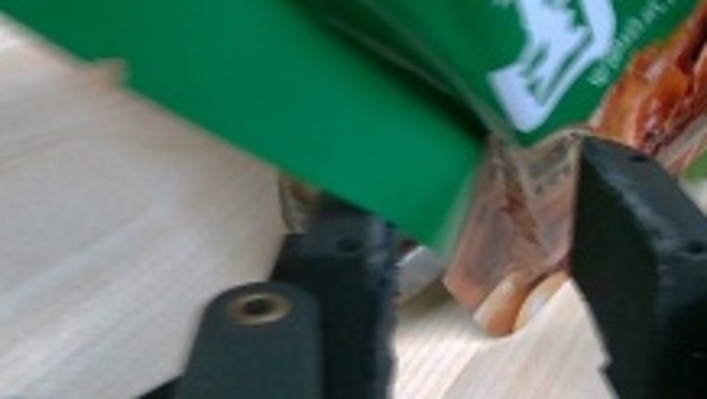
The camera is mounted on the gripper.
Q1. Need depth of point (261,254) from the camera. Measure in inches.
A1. 7.1 in

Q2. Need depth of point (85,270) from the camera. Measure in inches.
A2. 6.4 in

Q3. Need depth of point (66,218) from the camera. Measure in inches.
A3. 6.6 in

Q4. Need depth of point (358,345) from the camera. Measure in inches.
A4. 3.1 in

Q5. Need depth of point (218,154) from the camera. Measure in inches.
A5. 7.7 in

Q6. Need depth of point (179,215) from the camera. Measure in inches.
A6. 7.0 in

